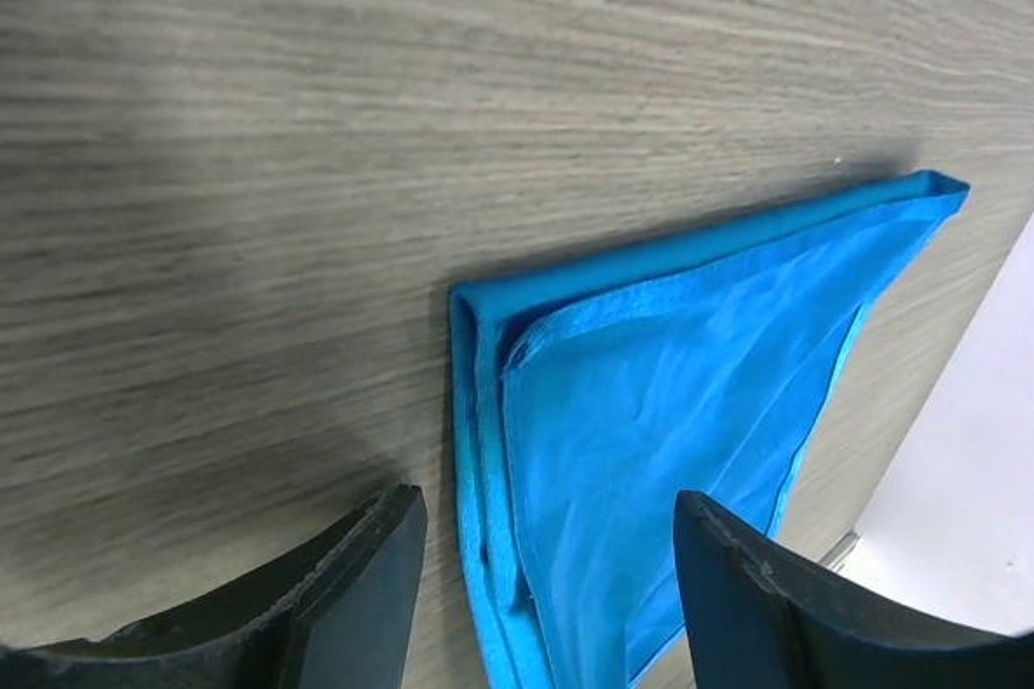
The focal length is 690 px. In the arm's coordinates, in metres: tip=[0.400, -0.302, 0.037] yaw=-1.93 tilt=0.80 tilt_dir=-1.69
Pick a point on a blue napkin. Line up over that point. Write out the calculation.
Blue napkin: at (633, 375)
Spot straight below the gripper: (502, 465)
Error right in the picture ≈ 0.049 m
Error up in the picture ≈ -0.002 m
Picture right, in the arm's axes = (cos(yaw), sin(yaw)) = (cos(-1.93), sin(-1.93)) = (-0.352, -0.936)
Picture up, in the arm's axes = (-sin(yaw), cos(yaw)) = (0.936, -0.352)
Move = error right × picture right + error up × picture up = 0.049 × (-0.352, -0.936) + (-0.002) × (0.936, -0.352) = (-0.019, -0.045) m
Goal = tip + move = (0.400, -0.302) + (-0.019, -0.045) = (0.381, -0.347) m
Distance to move = √((-0.019)² + (-0.045)²) = 0.049 m
Lined up already (within 0.02 m)? 0.049 ≥ 0.02, so no
